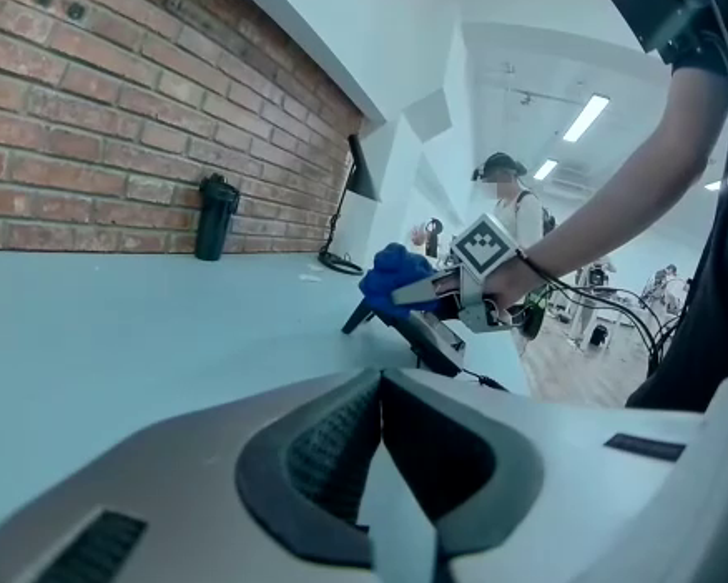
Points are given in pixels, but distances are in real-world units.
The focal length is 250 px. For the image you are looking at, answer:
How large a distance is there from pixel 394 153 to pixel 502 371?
97.7 cm

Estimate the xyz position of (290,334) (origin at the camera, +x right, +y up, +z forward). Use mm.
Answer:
(-119, -71, 404)

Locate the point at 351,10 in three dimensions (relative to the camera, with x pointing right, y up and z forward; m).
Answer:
(-0.060, 0.866, 0.490)

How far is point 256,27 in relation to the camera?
1.370 ft

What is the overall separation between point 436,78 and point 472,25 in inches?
23.11

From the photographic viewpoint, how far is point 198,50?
1.163 ft

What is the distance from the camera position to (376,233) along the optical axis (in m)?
1.13

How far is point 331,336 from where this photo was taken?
44.2 cm

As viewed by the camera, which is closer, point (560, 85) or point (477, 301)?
point (477, 301)

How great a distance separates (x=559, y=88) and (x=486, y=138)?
6.541 ft

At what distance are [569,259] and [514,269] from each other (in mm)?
76

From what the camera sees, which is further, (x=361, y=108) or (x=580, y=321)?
(x=580, y=321)

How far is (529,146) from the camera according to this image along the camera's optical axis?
3.68 metres

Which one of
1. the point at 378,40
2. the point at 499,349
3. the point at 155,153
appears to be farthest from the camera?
the point at 378,40

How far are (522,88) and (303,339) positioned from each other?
393.9 centimetres

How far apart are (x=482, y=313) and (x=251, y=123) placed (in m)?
0.73

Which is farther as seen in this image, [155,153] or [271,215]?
[271,215]

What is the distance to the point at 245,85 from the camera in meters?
0.50

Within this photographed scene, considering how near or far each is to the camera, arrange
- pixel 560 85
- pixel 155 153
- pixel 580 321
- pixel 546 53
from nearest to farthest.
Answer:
pixel 155 153 → pixel 546 53 → pixel 560 85 → pixel 580 321

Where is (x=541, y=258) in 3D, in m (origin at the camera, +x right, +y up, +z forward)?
(0.240, 0.038, 0.293)

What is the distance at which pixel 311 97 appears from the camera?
2.306ft

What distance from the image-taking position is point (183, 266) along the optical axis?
19.93 inches

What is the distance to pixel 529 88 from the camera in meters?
2.20
